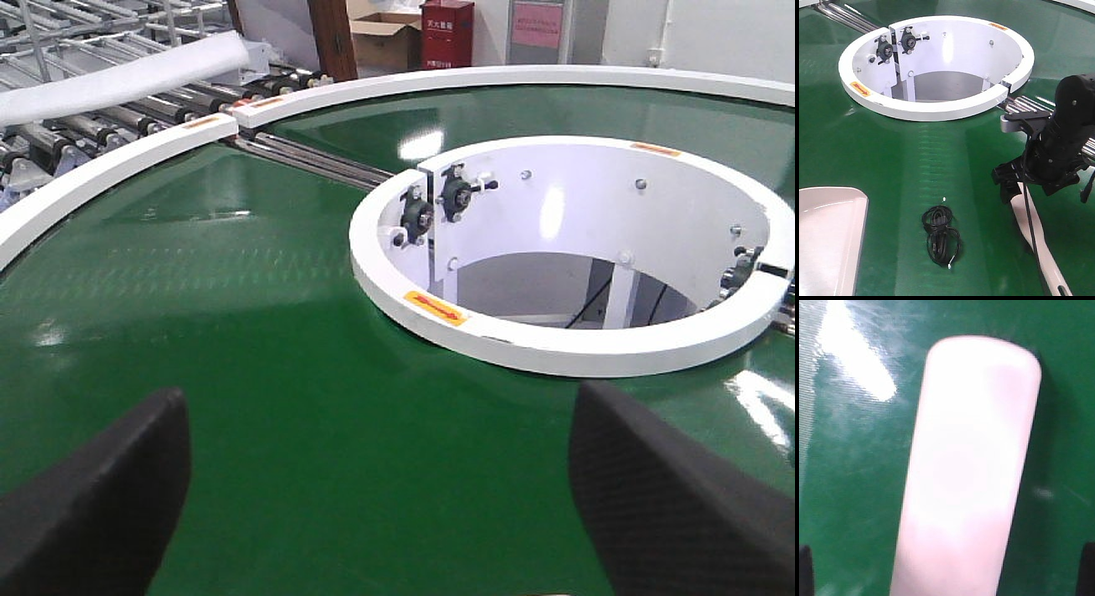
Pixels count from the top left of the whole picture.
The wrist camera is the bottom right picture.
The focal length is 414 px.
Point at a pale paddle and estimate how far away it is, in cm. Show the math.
Pixel: (963, 494)
Edge pixels: (902, 505), (1011, 524)
Size in pixels = sqrt((1011 - 902)**2 + (524 - 505)**2) = 111 px
True size ~ 4.0 cm
Distance from the camera = focal length * true size / size in pixels = 414 * 4.0 / 111 = 14.9 cm
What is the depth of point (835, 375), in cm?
19.2
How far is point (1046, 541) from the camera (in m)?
0.201
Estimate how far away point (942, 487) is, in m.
0.142
